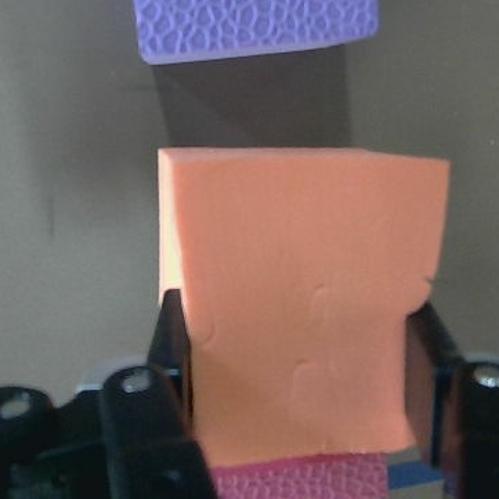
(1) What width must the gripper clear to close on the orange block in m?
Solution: I'd say 0.05 meters.
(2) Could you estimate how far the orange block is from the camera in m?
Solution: Looks like 0.13 meters.
